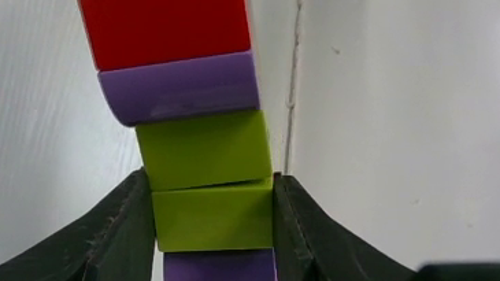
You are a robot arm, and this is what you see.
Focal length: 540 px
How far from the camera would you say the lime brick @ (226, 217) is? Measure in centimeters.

About 13.7 cm.

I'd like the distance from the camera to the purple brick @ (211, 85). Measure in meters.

About 0.112 m.

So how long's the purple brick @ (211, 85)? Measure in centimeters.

About 3.1 cm.

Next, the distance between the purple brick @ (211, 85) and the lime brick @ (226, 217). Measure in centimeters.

About 4.1 cm.

